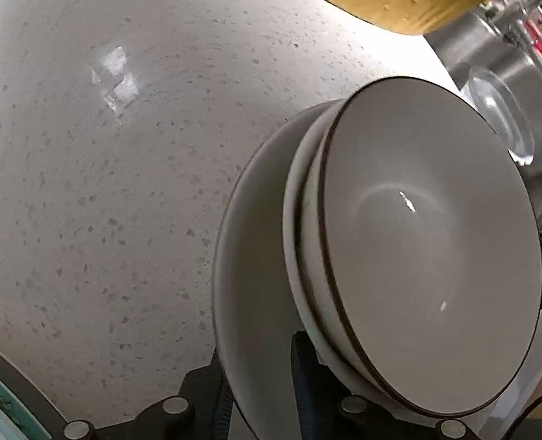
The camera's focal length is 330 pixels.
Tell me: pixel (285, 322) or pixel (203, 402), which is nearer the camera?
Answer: pixel (203, 402)
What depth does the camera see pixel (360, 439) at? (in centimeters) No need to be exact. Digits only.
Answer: 6
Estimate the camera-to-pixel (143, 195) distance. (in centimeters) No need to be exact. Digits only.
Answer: 16
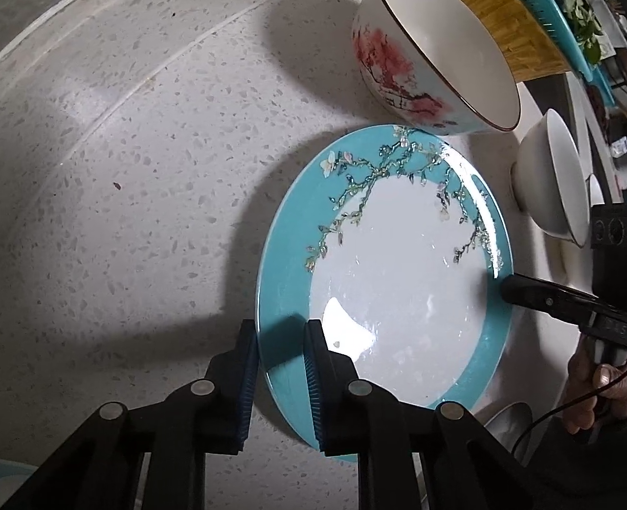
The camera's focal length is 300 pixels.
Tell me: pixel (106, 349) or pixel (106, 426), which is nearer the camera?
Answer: pixel (106, 426)
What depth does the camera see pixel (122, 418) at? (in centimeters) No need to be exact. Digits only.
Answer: 6
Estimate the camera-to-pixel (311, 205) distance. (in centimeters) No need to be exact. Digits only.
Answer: 14
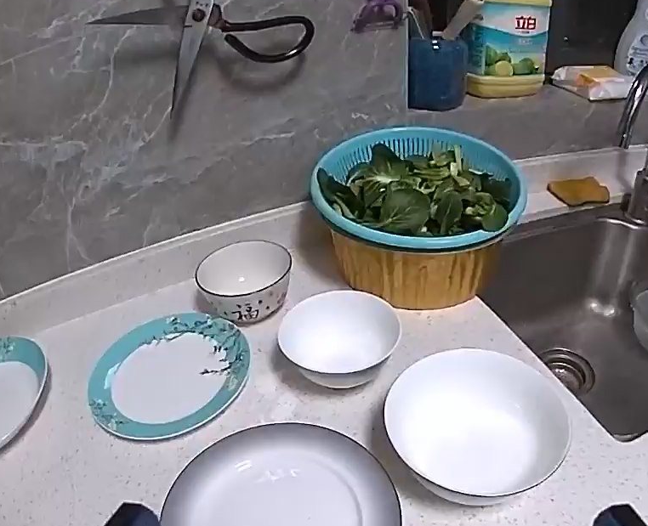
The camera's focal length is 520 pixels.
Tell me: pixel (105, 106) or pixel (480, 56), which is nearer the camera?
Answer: pixel (105, 106)
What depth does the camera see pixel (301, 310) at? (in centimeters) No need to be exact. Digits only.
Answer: 54
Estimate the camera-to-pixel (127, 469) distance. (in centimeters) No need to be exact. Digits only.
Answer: 42
